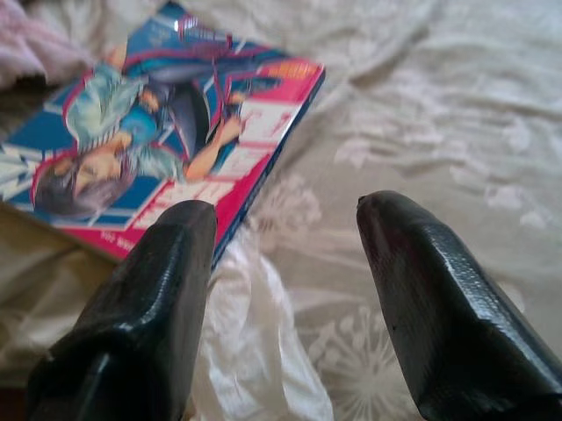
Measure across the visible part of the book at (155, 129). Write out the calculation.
Physical size ≈ 15.1 cm
Edge pixels: (72, 81), (260, 189)
Apparent size = √((260 - 72)² + (189 - 81)²) = 217 px
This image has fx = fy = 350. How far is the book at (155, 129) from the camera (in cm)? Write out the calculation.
Distance = focal length × physical size / apparent size = 350 × 15.1 / 217 = 24.4 cm
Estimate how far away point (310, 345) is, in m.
0.187
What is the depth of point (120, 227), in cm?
19.5
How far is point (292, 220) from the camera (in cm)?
22.0
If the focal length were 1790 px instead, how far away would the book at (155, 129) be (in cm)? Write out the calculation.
Distance = focal length × physical size / apparent size = 1790 × 15.1 / 217 = 124.6 cm
